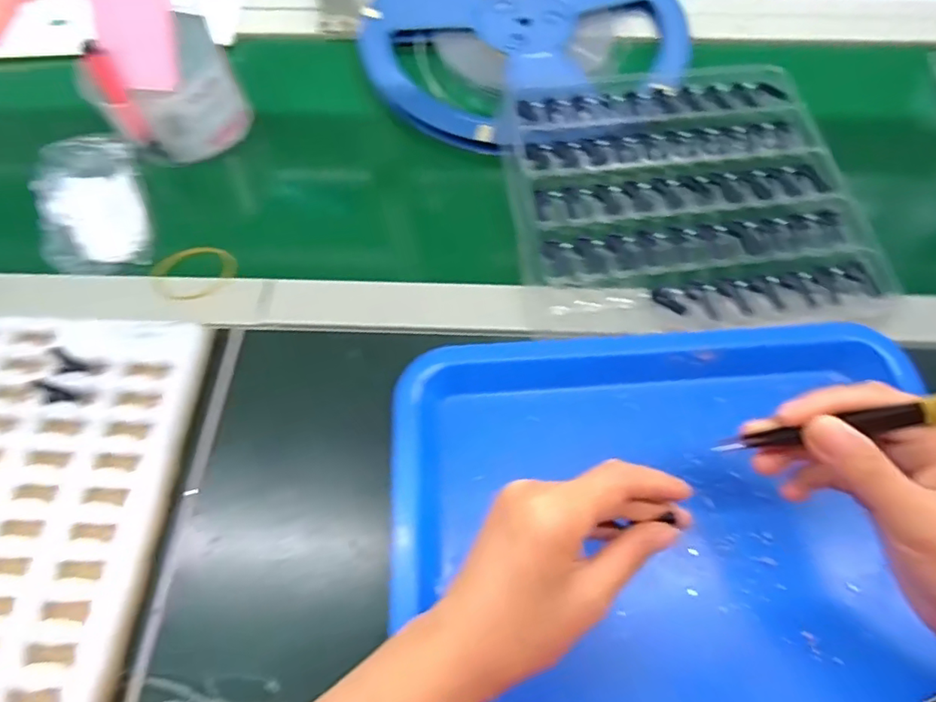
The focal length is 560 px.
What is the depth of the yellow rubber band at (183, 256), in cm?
43.8
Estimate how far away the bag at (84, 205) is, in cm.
46.1
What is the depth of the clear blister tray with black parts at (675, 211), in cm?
45.7
